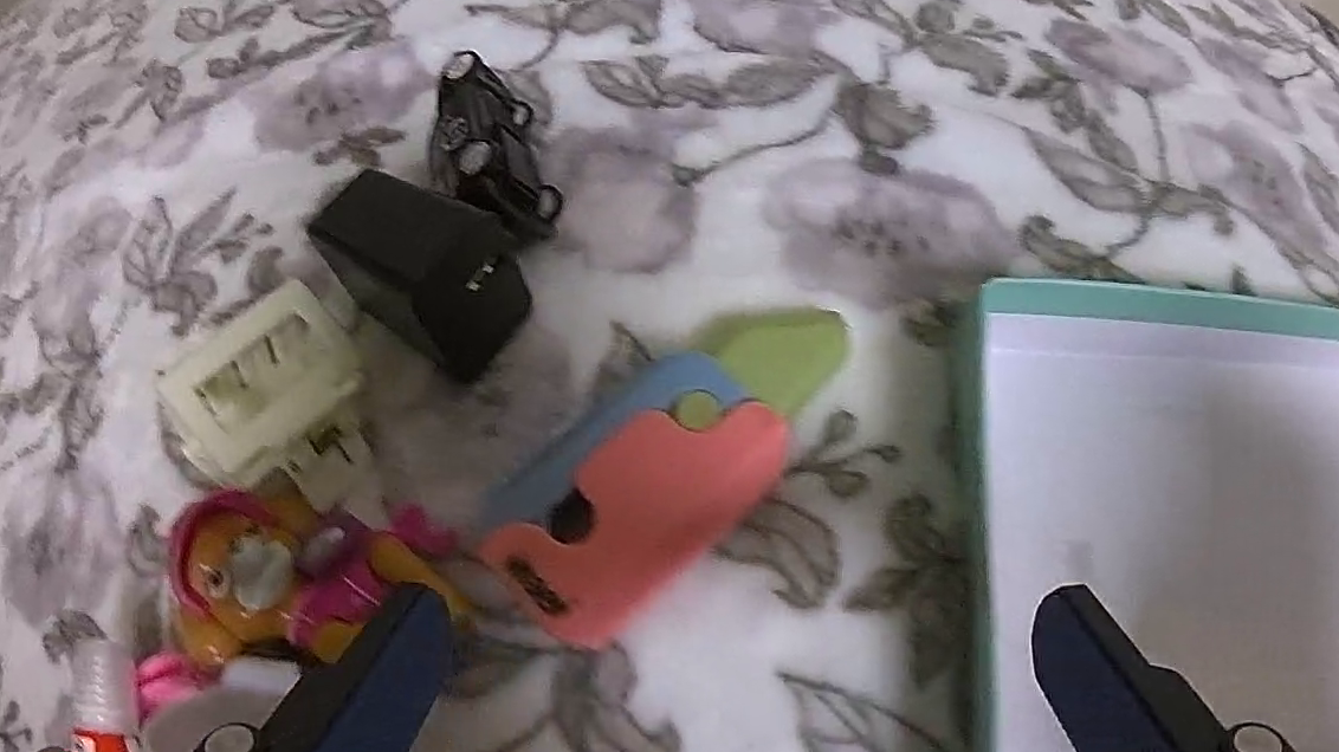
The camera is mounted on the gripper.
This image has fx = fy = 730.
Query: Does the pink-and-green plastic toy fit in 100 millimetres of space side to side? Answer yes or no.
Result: yes
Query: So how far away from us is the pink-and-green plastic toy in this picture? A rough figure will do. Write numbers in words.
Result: one hundred fifty-one millimetres
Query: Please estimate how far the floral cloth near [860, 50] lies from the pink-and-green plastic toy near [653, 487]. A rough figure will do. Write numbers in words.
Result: one hundred seventy-four millimetres
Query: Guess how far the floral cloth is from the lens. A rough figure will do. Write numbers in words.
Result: two hundred thirty-five millimetres
